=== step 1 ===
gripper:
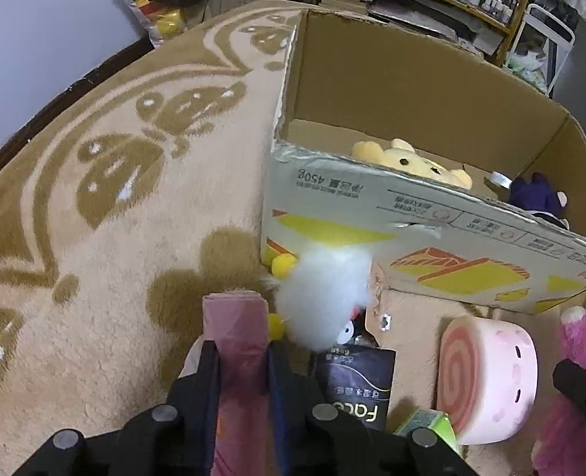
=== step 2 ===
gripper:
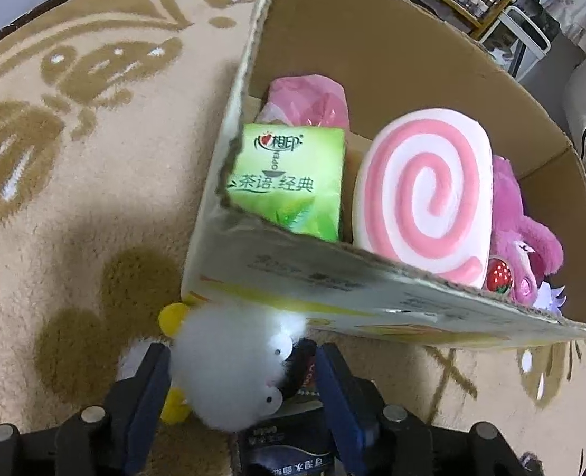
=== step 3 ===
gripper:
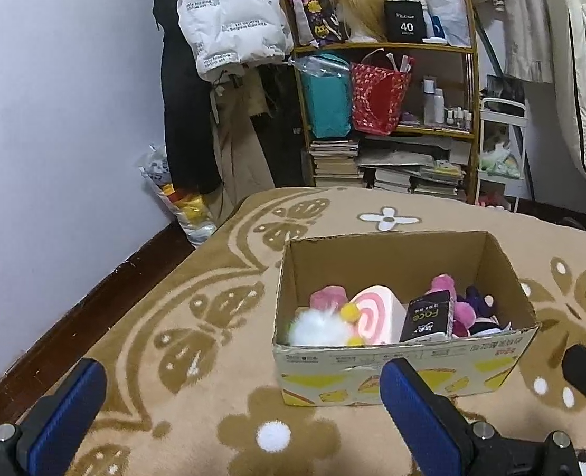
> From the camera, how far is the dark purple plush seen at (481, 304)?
30.9 cm
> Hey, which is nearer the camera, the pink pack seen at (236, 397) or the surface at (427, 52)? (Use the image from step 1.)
the pink pack seen at (236, 397)
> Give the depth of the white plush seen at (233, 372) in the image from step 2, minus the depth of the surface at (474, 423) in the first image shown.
-2.6 cm
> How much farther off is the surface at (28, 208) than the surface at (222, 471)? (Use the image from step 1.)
11.8 cm
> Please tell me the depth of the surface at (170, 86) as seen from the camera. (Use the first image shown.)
30.7 cm
